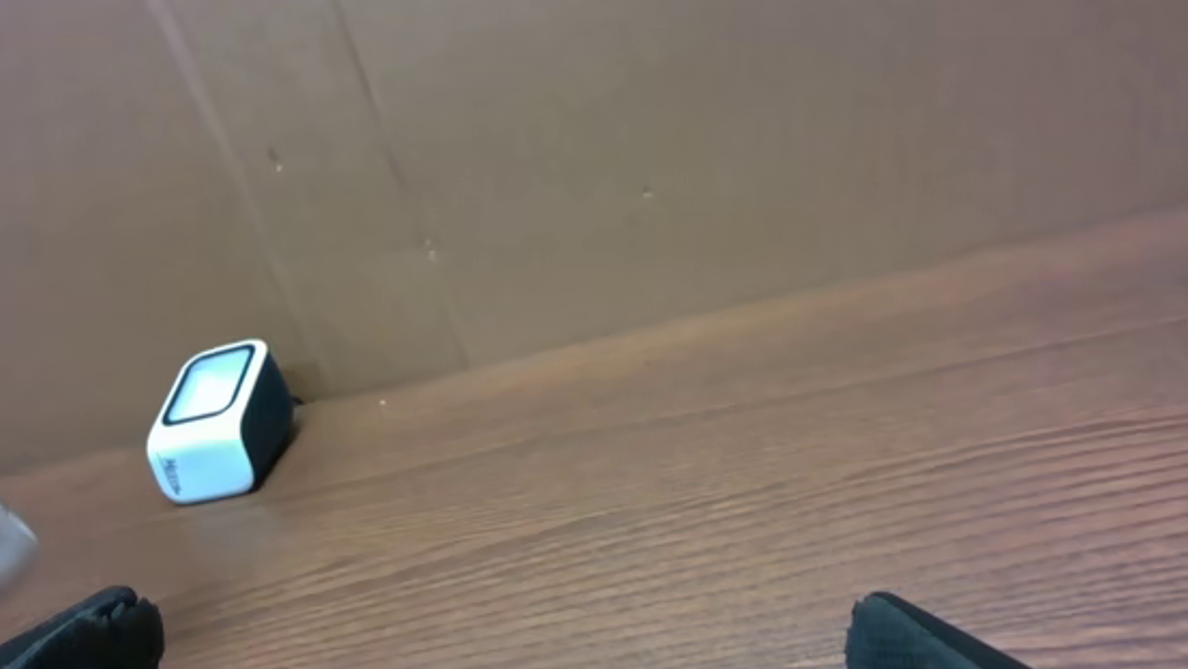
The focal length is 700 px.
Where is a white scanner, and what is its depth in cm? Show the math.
Position in the image: (221, 419)
Edges: (146, 449), (294, 399)
Size in the image = sqrt((294 - 146)**2 + (449 - 399)**2) = 156 px
Actual size ~ 12.7 cm
Depth = focal length * actual size / size in the image = 700 * 12.7 / 156 = 57.0 cm
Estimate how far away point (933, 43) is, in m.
0.500
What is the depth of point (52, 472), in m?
0.740
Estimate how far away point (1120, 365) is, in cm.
38.8
